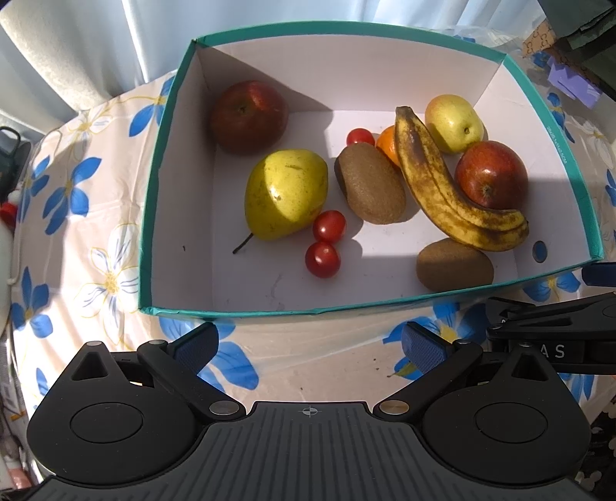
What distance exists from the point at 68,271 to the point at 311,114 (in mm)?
302

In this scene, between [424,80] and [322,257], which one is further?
[424,80]

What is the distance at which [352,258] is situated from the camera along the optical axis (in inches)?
8.97

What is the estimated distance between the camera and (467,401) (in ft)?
0.187

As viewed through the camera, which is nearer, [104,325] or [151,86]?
[104,325]

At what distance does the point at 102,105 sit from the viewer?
283mm

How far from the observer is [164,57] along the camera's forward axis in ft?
0.893

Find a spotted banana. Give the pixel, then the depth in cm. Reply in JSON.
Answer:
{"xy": [442, 185], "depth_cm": 19.1}

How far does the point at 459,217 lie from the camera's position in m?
0.193

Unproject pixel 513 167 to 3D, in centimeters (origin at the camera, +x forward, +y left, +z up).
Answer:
(18.7, -16.9, 7.2)

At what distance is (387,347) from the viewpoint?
0.691 ft

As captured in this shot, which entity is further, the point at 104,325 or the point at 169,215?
the point at 104,325

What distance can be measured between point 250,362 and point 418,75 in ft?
0.959

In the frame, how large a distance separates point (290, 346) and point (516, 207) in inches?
8.54

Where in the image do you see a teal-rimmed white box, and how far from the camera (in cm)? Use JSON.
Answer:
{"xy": [161, 162], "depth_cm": 13.7}

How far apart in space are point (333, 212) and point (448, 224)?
90 millimetres

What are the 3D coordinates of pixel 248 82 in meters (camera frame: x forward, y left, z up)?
(0.201, 0.049, 0.140)

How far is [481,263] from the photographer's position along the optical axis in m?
0.195

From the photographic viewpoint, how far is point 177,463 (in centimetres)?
4.1

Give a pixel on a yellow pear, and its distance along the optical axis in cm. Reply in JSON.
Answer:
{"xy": [285, 192], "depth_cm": 18.4}
